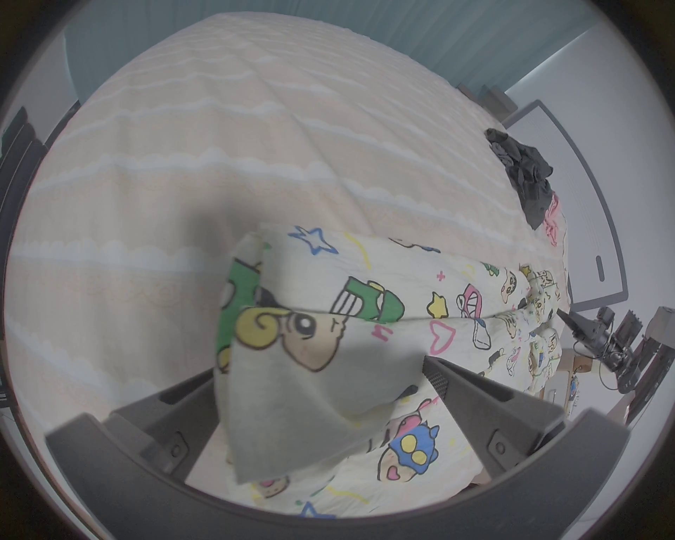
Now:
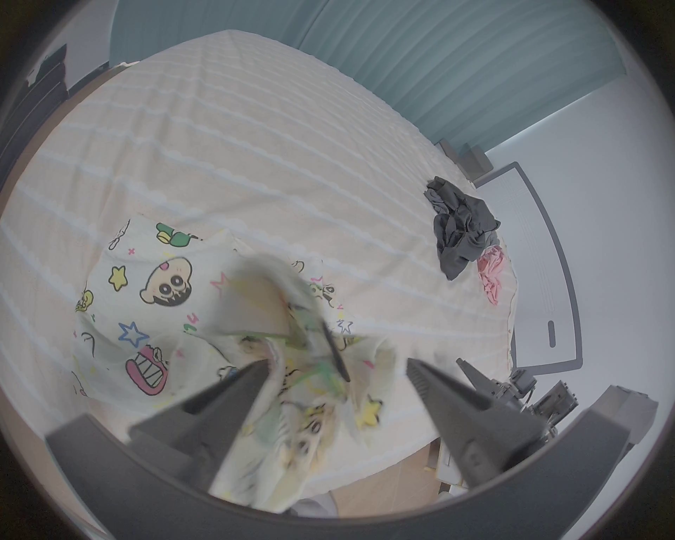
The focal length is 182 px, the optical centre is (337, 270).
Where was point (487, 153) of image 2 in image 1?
[507, 92]
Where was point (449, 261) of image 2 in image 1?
[533, 212]
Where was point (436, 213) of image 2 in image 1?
[504, 166]
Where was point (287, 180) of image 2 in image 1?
[436, 153]
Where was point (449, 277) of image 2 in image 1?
[533, 228]
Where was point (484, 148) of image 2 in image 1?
[503, 88]
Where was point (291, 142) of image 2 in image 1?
[407, 110]
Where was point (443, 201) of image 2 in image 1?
[507, 154]
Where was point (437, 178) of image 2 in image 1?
[494, 131]
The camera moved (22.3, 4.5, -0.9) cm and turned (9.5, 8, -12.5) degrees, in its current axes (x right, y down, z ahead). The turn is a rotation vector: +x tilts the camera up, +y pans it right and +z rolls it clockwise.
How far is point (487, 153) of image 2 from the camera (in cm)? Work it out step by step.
In image 1: (507, 92)
Lens distortion: too large to triangulate
Depth by eye ≈ 120.2 cm
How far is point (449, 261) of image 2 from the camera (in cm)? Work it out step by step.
In image 1: (533, 212)
Lens distortion: too large to triangulate
Depth by eye ≈ 43.4 cm
